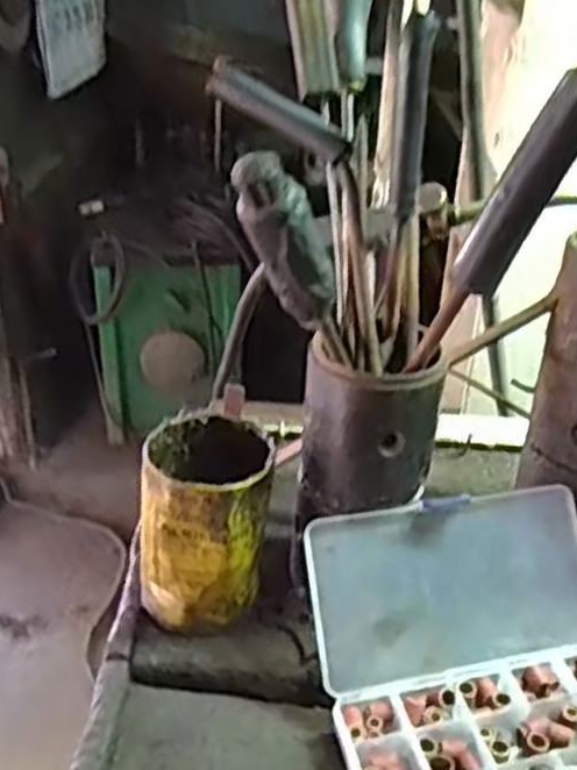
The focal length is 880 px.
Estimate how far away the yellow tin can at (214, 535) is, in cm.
53.6
